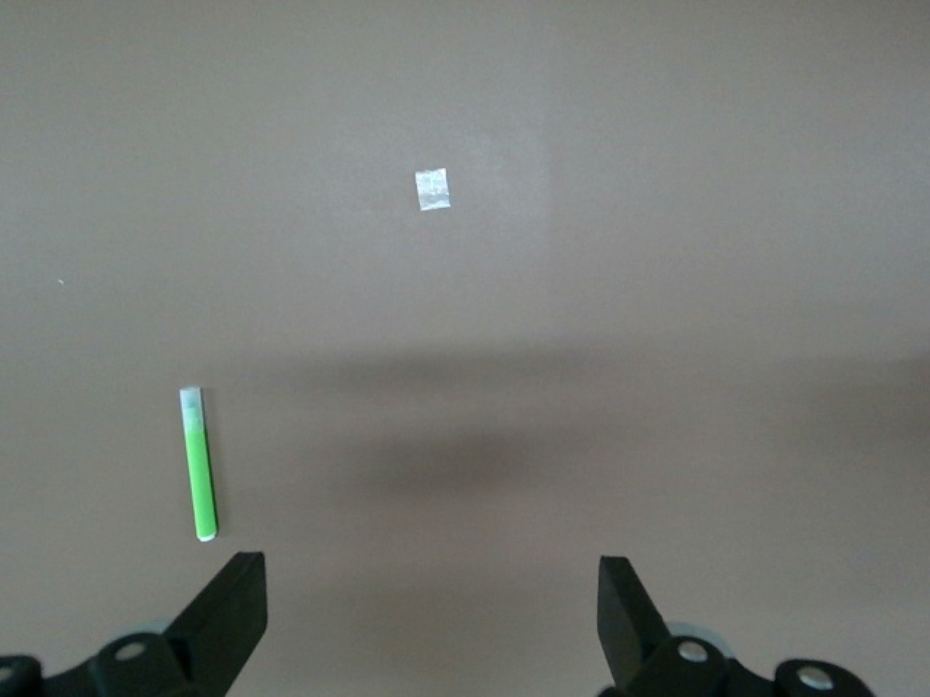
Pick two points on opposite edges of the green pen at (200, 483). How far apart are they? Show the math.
Real size ≈ 13.3 cm
Edge pixels: (189, 386), (208, 541)
Size in the image = √((208 - 189)² + (541 - 386)²) = 156 px
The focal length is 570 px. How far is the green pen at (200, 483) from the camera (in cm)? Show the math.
Distance from the camera = focal length · real size / size in the image = 570 · 13.3 / 156 = 48.6 cm
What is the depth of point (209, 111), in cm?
42.4
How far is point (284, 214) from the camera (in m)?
0.44
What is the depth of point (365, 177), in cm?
43.4
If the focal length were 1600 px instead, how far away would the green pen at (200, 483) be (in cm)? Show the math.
Distance from the camera = focal length · real size / size in the image = 1600 · 13.3 / 156 = 136.4 cm
